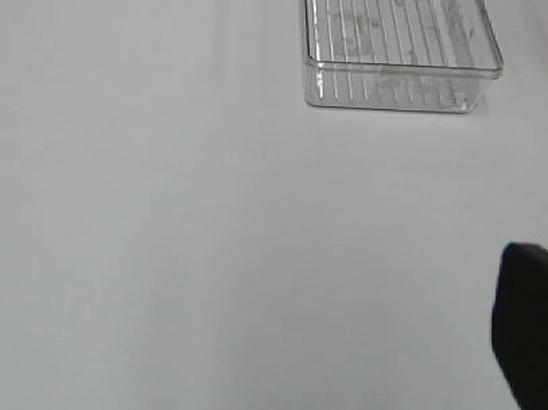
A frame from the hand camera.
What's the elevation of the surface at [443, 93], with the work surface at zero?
~1.7 cm.
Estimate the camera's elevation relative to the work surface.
~35.5 cm.
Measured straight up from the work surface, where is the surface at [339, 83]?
~2.0 cm.
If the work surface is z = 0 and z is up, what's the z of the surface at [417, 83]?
~2.7 cm.
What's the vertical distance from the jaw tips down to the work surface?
~24.2 cm.
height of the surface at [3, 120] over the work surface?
~0.0 cm.
